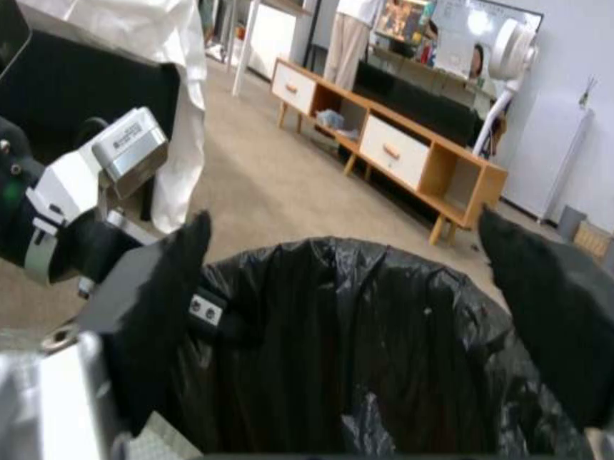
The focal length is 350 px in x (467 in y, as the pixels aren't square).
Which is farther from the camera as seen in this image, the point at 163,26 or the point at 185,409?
the point at 163,26

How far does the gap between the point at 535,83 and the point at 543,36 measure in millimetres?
408

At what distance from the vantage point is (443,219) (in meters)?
1.819

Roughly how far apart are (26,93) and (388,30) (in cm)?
337.4

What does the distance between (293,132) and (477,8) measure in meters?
3.371

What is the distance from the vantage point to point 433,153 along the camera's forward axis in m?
1.838

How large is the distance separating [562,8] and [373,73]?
3.083 meters

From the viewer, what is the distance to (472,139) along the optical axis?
2038 mm

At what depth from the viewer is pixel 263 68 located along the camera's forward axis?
4636mm

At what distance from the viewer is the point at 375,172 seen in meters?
2.479

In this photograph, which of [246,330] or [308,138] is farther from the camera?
[308,138]

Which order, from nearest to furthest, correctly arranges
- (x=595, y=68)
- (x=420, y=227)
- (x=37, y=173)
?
1. (x=37, y=173)
2. (x=420, y=227)
3. (x=595, y=68)

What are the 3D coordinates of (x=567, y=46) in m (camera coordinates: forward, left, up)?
(3.889, -3.030, 1.599)

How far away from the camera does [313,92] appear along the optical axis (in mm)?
2456

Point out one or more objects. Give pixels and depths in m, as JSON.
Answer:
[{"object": "cabinet", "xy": [404, 161], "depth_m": 1.946}]

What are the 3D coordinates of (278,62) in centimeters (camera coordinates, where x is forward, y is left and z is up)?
(272.8, 21.6, 98.9)

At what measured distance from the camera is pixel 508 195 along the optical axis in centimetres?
405.2

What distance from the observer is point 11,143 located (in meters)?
0.216
